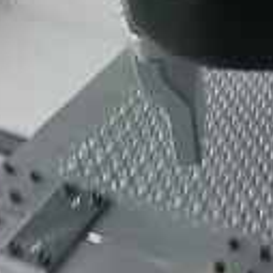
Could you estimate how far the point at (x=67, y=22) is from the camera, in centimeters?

218.5

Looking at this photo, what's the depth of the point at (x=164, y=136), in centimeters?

70.3

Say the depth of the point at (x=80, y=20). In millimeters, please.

2146

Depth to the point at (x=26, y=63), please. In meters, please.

2.069

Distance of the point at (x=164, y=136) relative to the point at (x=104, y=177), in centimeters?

8.3

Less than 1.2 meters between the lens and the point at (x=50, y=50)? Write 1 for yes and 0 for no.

0

